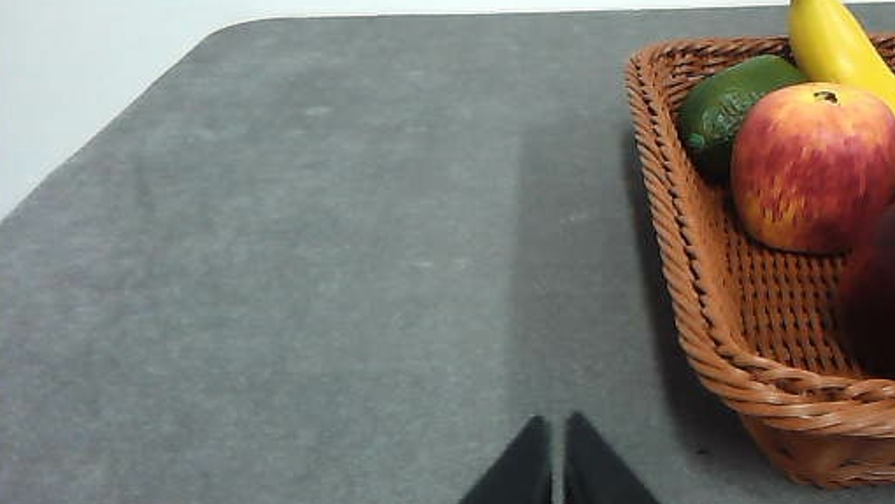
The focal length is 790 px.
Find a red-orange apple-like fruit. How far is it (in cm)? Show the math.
Location: (816, 150)
Edge pixels: (808, 251), (822, 83)
Size in the image = √((822 − 808)² + (251 − 83)²) = 169 px
True size ≈ 7.1 cm
Depth = focal length × true size ÷ size in the image = 790 × 7.1 ÷ 169 = 33.2 cm
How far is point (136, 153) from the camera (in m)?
0.476
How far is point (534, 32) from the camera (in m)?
0.666
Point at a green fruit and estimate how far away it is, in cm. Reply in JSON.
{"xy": [715, 106], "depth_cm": 38.8}
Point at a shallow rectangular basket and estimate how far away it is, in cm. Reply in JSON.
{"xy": [753, 306], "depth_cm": 32.4}
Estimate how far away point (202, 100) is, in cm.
54.7
